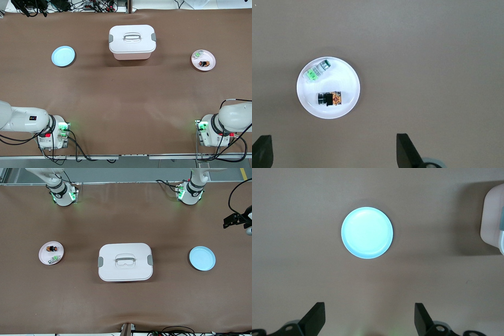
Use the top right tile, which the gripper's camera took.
### How far is the pink plate seen at (349, 79) from me, looking through this camera? Reply in plain English.
The pink plate seen at (349, 79) appears at a camera distance of 24.6 inches.

### what is distance between the orange switch seen at (329, 99) and the pink plate seen at (349, 79)
Reply in plain English.
Between the orange switch seen at (329, 99) and the pink plate seen at (349, 79), the distance is 3.2 inches.

### Can the hand, opened 3.5 inches, get around the pink plate seen at (349, 79)? Yes or no?
no

